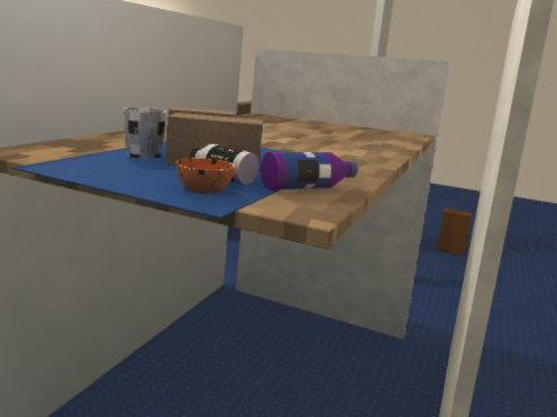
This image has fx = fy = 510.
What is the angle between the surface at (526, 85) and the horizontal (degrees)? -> 90
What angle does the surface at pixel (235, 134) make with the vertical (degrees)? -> 0
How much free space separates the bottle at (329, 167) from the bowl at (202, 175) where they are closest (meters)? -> 0.06
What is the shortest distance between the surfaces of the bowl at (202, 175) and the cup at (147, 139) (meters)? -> 0.20
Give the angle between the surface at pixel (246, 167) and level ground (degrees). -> 89
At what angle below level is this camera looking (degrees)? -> 16
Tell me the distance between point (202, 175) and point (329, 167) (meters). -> 0.23
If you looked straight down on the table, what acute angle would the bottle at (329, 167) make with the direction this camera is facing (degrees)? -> 60
